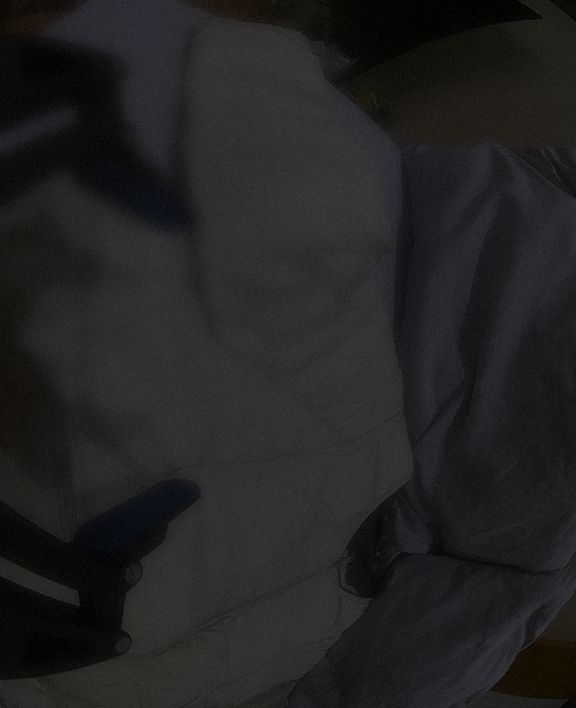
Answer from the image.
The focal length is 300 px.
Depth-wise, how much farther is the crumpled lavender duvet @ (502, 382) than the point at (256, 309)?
10.0 cm.
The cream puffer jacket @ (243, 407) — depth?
18.5 cm.
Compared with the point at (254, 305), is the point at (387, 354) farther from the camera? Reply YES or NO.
YES.
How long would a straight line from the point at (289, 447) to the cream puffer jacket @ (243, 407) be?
5.8 cm.
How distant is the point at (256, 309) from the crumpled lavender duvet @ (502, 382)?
28.8 cm.
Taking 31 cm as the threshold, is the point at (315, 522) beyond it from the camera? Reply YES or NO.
NO.
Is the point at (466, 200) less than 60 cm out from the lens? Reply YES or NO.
YES.
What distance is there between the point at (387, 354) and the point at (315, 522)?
17.5 cm.
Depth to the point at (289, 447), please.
21.9 cm.
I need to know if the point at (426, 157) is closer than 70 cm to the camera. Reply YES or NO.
YES.
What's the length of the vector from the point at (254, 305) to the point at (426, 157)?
41.4 cm.
